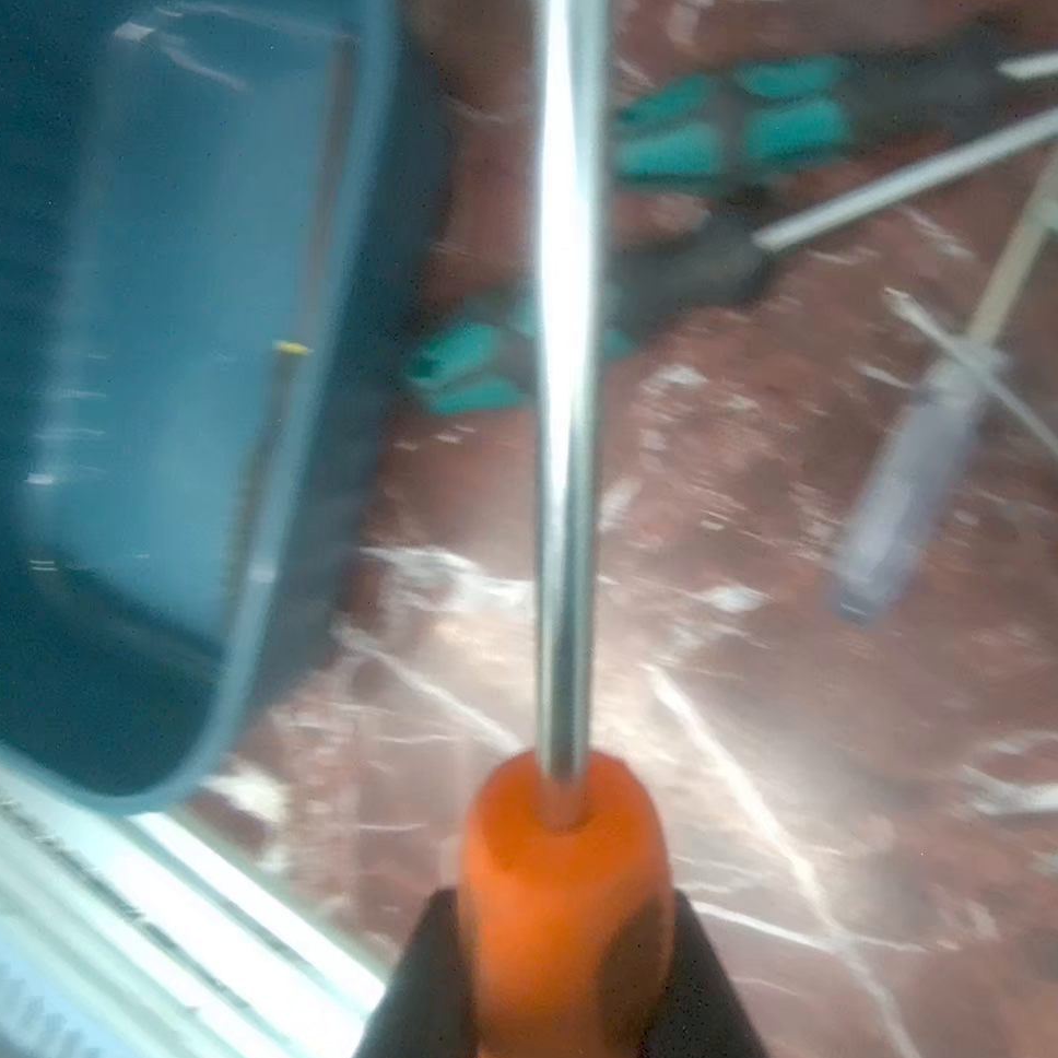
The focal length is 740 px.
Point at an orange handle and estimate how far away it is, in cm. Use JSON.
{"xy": [565, 900], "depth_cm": 6.7}
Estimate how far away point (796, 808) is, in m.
0.221
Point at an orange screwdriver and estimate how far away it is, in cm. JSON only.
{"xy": [595, 972], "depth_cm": 6.8}
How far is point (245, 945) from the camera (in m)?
0.279
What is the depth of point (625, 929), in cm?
6.9
